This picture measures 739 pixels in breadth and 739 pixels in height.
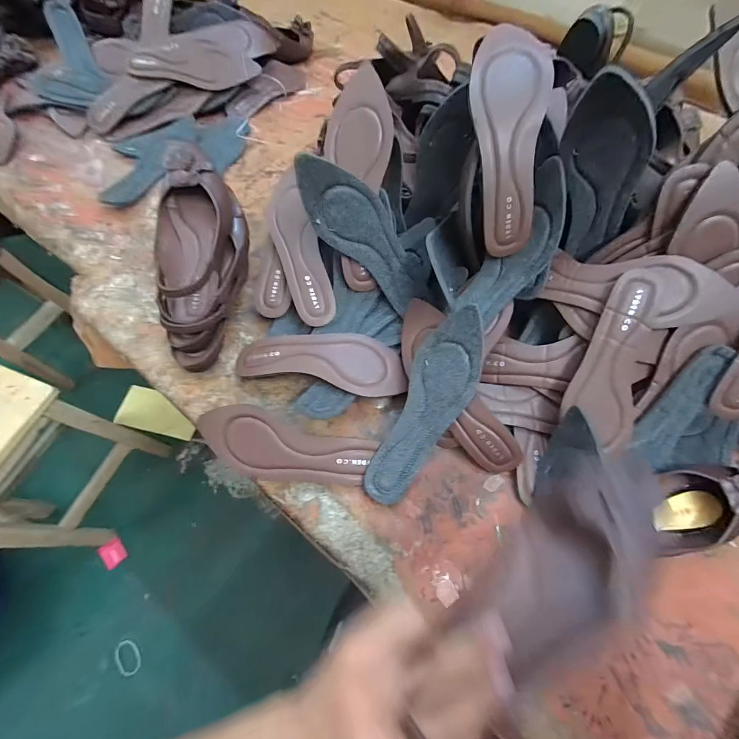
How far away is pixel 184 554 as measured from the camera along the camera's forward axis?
3.416ft

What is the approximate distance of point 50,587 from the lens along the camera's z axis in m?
0.981

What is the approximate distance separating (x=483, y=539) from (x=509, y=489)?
0.226 feet

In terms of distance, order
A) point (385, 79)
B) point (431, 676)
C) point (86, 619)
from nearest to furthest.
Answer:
point (431, 676) → point (385, 79) → point (86, 619)

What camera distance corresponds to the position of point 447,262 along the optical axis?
472 mm

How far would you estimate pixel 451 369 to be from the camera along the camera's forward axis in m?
0.418

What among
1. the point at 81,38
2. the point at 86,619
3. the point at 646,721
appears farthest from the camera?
the point at 86,619

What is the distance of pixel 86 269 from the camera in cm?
57.3

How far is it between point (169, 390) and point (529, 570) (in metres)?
0.471

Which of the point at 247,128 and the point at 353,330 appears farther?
the point at 247,128

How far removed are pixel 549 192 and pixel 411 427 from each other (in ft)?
1.038

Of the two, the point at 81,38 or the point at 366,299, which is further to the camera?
the point at 81,38

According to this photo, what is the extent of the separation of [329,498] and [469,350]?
24.6 centimetres

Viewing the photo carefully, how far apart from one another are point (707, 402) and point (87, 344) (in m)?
0.858

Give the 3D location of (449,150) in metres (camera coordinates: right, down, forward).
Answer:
(0.101, -0.275, 0.432)

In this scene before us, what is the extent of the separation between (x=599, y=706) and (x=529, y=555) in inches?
8.90

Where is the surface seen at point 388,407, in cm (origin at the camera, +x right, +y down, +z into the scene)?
(2.6, 5.2, 47.3)

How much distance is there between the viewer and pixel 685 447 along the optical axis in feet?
1.458

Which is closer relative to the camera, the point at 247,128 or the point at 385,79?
the point at 385,79

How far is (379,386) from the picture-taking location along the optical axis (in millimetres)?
460

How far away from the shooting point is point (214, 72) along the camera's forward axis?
737 mm

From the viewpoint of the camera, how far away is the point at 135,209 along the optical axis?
0.645 m

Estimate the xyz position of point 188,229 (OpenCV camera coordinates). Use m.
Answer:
(-0.256, -0.199, 0.487)
